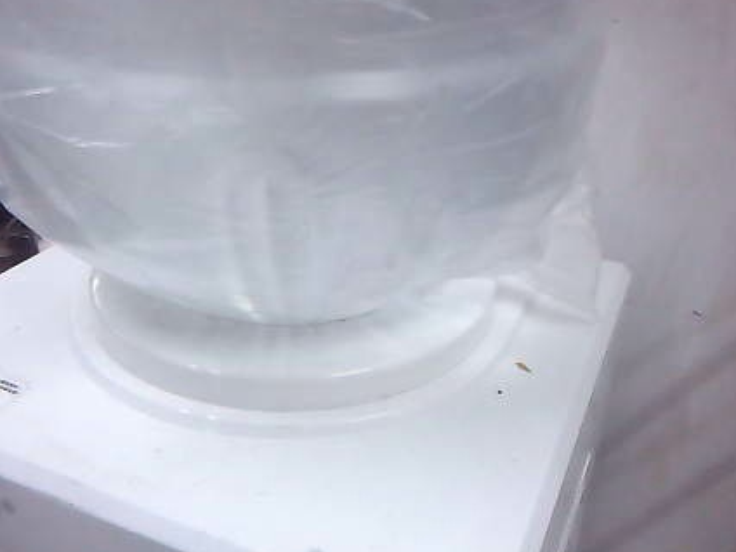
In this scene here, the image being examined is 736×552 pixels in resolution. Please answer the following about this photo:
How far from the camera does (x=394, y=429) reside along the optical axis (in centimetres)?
30.8

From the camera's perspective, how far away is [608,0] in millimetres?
277

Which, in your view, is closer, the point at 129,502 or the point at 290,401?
the point at 129,502

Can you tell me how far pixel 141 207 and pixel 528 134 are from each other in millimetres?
130

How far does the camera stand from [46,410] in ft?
1.02

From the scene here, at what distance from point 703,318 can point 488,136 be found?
27.6 cm

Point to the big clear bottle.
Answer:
(264, 78)

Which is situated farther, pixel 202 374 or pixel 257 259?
pixel 202 374

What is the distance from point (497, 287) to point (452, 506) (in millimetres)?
148

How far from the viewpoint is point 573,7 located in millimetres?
251

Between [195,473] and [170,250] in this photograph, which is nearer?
[170,250]

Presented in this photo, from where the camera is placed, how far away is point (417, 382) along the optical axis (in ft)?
1.07

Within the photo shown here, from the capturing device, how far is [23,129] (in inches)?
9.26

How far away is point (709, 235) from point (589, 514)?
8.96 inches

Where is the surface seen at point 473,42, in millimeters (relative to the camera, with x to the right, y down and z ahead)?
(31, -69, 232)

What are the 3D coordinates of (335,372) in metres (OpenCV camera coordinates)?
(-0.013, 0.038, 0.312)

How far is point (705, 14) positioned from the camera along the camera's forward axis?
0.41 m

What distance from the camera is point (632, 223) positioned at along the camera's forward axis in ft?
1.53
